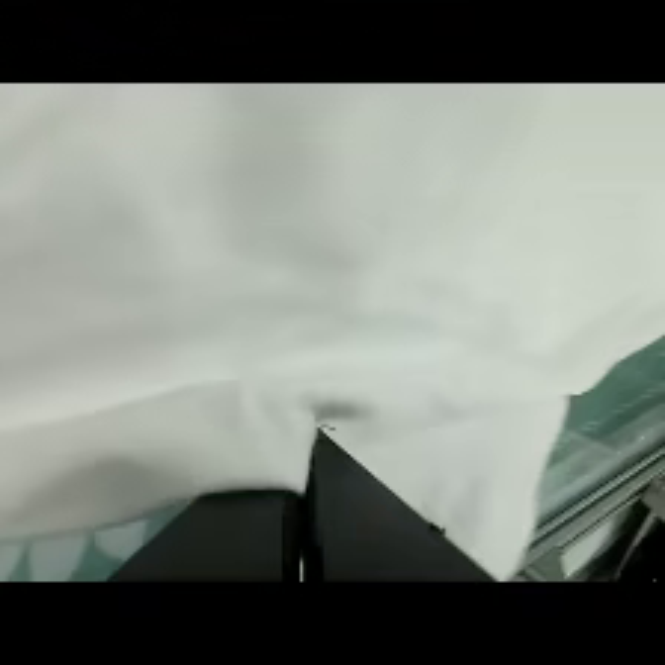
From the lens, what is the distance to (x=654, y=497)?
589 mm

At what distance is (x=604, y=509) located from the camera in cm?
50.5

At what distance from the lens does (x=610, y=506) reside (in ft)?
1.667
